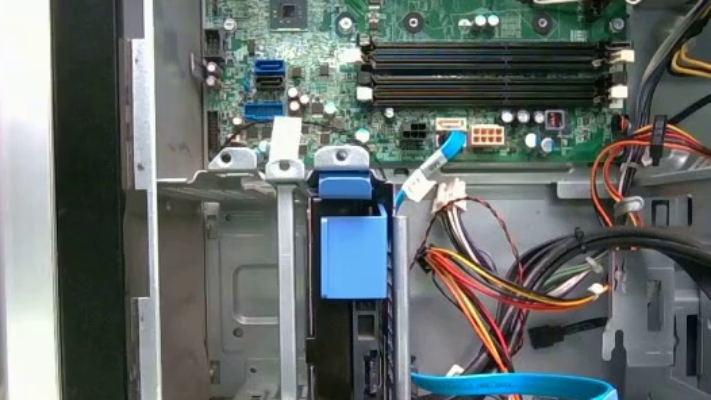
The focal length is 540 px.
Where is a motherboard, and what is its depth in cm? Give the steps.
Pixel: (384, 26)
Edge pixels: (204, 35), (627, 35)
Span in the image = 627 − 204 = 423 px
Physical span ≈ 24.2 cm
Depth = focal length × physical span ÷ span in the image = 540 × 24.2 ÷ 423 = 30.9 cm
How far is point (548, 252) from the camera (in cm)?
27.8
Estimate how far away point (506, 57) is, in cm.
30.2
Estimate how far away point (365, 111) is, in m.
0.306
